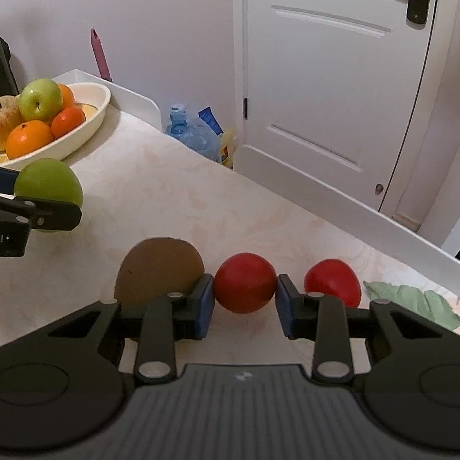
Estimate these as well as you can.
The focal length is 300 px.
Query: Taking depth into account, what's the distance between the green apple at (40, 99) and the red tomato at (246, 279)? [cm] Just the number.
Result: 30.0
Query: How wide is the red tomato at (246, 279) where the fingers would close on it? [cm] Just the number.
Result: 2.7
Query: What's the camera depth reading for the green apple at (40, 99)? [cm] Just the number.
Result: 26.2
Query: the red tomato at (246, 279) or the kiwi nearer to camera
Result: red tomato
